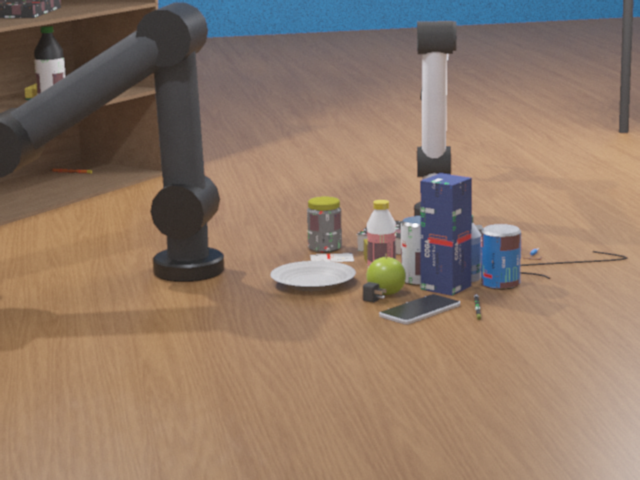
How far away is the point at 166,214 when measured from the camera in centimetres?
276.6

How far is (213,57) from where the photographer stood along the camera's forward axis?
18.489 feet

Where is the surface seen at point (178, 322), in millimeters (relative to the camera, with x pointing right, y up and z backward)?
(-253, -148, -2557)

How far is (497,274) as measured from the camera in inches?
105.69

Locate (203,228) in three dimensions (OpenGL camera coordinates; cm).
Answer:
(-22.9, 2.3, -280.5)

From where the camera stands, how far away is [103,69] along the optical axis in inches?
104.47

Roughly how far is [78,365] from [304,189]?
1239 millimetres

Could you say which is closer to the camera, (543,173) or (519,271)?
(519,271)

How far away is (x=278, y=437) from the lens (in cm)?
205.7

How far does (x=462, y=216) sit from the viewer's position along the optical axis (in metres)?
2.654

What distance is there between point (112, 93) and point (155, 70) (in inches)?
3.82

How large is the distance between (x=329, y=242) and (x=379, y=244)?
0.648 ft

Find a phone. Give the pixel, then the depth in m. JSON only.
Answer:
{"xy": [419, 309], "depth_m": 2.570}

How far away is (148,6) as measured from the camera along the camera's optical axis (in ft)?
11.624

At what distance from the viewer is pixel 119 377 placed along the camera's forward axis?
7.552 feet

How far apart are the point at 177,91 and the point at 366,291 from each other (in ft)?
1.720

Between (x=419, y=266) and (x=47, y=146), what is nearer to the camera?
(x=419, y=266)

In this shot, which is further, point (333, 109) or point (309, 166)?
point (333, 109)
